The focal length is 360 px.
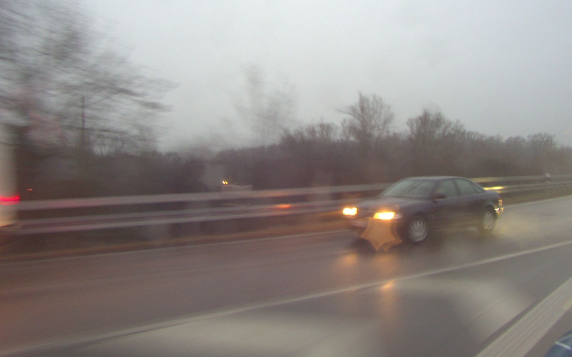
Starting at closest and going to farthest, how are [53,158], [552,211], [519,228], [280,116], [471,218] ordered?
[471,218] < [519,228] < [552,211] < [53,158] < [280,116]

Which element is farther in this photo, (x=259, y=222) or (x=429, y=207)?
(x=259, y=222)

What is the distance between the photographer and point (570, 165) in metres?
57.7

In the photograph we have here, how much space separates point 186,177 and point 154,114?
3299mm

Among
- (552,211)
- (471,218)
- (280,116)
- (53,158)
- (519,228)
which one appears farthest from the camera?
(280,116)

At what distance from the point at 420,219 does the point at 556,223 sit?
5.14 metres

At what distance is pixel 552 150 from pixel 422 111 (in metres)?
47.0

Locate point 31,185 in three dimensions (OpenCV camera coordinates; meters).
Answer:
(-8.97, 0.23, 12.53)

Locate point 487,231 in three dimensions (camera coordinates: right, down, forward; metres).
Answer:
(4.85, 1.23, 8.90)

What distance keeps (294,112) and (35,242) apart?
15.6m

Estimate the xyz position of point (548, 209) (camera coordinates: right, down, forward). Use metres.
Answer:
(9.60, 1.07, 13.47)

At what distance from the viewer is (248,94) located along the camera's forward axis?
20.9 meters

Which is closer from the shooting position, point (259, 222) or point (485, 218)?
point (485, 218)

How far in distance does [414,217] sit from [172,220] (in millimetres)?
5786

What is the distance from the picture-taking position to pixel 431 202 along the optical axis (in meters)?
7.79

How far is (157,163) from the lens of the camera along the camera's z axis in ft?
41.4

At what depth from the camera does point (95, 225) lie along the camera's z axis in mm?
8560

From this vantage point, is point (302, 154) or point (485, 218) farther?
point (302, 154)

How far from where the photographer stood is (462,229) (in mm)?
8718

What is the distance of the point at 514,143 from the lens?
6597 cm

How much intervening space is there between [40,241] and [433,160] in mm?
22251

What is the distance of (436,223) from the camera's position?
8.00 meters

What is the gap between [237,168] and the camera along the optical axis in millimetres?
14421
